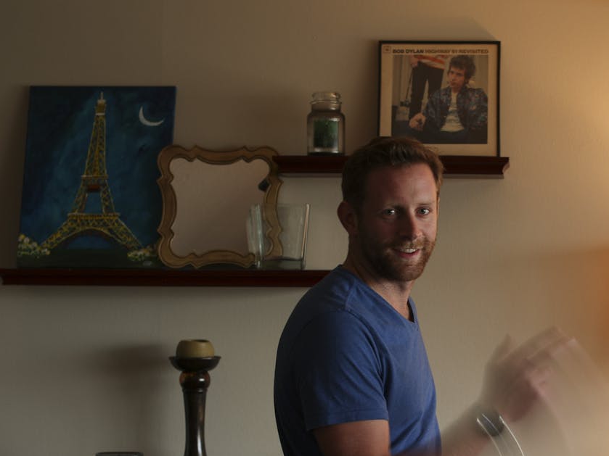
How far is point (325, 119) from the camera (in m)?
2.879
